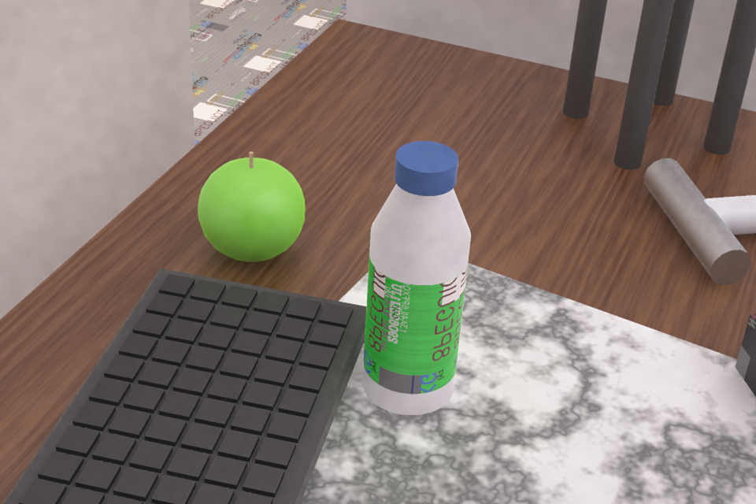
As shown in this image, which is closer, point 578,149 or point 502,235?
point 502,235

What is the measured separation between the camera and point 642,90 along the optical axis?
0.83 m

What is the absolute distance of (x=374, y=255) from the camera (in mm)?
605

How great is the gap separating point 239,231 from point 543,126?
297 millimetres

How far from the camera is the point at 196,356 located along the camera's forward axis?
651 mm

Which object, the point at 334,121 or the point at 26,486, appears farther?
the point at 334,121

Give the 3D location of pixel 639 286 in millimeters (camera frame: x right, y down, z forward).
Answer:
(162, 21, 753)

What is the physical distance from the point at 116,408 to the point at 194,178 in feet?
0.81

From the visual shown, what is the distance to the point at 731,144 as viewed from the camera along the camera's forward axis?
0.89 metres

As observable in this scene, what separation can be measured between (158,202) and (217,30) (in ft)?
6.61

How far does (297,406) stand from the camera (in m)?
0.62

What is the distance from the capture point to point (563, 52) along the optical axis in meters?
1.04

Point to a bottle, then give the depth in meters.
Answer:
[416, 284], 0.597 meters

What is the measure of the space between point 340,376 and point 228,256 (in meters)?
0.13

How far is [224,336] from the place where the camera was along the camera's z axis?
666mm

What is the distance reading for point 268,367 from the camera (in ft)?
2.12

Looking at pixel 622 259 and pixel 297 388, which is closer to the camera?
pixel 297 388

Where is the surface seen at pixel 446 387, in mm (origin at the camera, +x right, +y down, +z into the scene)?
(36, 72, 647)
